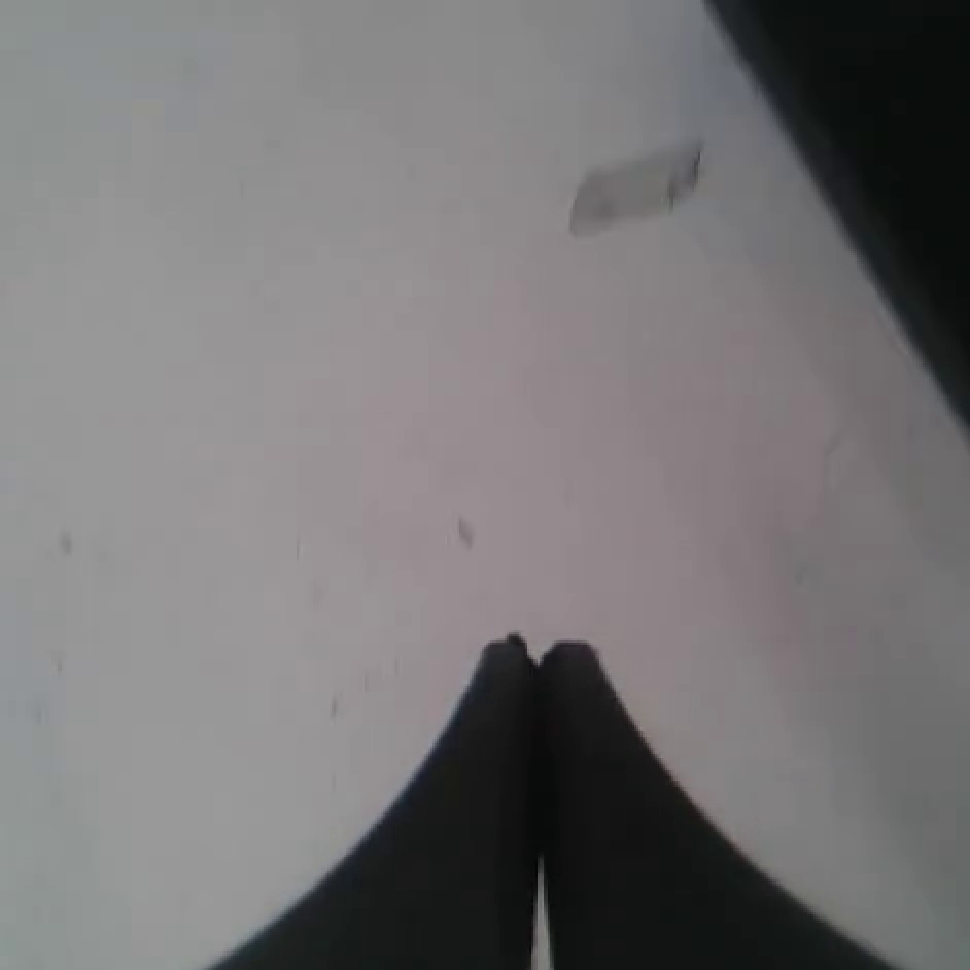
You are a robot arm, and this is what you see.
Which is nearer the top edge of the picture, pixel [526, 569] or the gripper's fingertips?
pixel [526, 569]

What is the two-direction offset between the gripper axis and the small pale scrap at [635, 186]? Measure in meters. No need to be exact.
0.04 meters to the right, 0.03 meters up

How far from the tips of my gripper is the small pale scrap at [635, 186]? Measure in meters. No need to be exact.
0.29 meters

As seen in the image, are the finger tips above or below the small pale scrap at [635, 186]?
below

